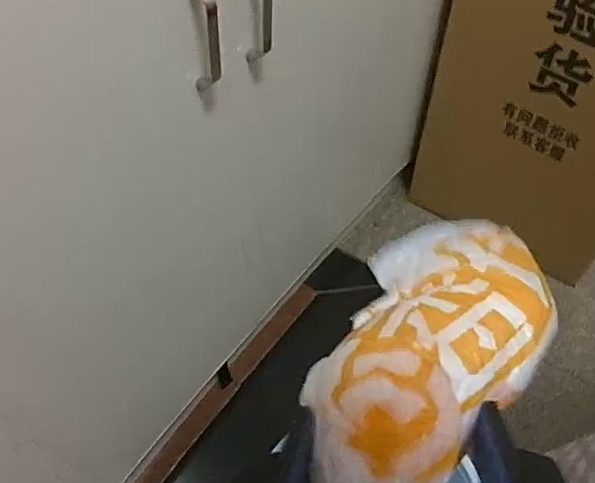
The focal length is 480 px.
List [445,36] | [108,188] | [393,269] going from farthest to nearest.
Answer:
[445,36]
[108,188]
[393,269]

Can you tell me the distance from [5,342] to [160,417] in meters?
0.333

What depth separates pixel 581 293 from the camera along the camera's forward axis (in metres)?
0.899

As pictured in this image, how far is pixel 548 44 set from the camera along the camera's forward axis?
0.657 m

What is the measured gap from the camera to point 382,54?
2.231 ft

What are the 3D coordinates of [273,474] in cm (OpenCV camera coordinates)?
(-0.6, 4.5, 8.7)

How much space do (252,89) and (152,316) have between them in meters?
0.269

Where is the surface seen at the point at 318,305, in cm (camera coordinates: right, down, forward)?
(3.9, 12.0, 89.4)

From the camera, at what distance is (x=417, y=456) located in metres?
0.089

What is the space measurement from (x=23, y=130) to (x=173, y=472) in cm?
59.5

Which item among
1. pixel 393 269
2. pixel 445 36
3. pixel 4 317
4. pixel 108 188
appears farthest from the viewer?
pixel 445 36

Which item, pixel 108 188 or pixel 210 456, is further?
pixel 210 456

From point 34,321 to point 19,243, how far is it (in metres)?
0.080

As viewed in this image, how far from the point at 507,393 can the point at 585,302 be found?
0.955 m

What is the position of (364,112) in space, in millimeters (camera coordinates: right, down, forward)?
(100, -204, 735)

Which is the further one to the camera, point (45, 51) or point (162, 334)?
point (162, 334)

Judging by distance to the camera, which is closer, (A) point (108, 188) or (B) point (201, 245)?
(A) point (108, 188)

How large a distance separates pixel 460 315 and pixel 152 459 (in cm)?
68.6

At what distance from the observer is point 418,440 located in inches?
3.47

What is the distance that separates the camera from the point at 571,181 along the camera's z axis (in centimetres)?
78.0

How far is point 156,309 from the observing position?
0.528 metres

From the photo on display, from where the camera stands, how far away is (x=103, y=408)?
50.8cm

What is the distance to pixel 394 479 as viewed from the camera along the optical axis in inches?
3.51
